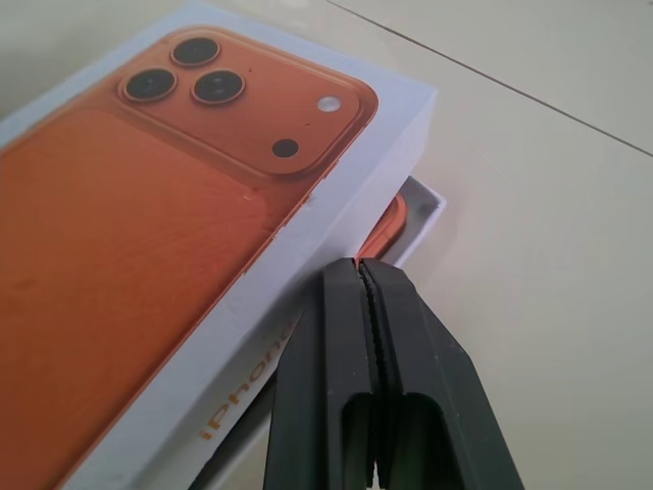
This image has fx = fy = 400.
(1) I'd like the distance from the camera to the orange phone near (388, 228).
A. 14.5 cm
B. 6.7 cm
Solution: A
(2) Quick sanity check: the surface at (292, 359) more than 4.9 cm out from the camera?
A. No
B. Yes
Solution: B
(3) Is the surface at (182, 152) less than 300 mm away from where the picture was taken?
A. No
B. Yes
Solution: B
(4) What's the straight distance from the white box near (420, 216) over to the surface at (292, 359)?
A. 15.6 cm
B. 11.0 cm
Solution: B
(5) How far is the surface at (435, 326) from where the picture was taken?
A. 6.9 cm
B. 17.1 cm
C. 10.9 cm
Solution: A
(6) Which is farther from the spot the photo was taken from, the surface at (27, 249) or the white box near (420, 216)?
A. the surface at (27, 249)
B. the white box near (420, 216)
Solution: B
